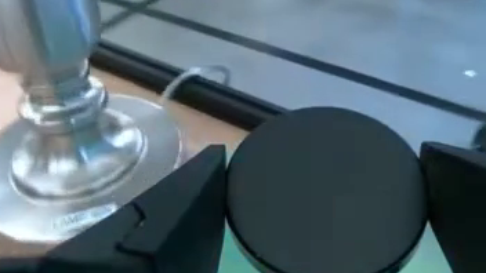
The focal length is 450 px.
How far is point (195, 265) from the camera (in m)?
0.077
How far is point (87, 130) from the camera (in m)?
0.256
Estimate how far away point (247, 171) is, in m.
0.104
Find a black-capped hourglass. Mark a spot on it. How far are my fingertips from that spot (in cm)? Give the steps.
Where the fingertips would meet: pixel (329, 165), depth ≈ 10.9 cm
Black-capped hourglass: pixel (322, 186), depth ≈ 10.1 cm
Ahead = object depth - fingertip depth = 10.1 - 10.9 = -0.8 cm
Right of the fingertips ≈ -0.2 cm
Down from the fingertips ≈ 0.3 cm
Total distance = sqrt(ahead^2 + right^2 + down^2) = sqrt((-0.8)^2 + (-0.2)^2 + 0.3^2) = 0.9 cm
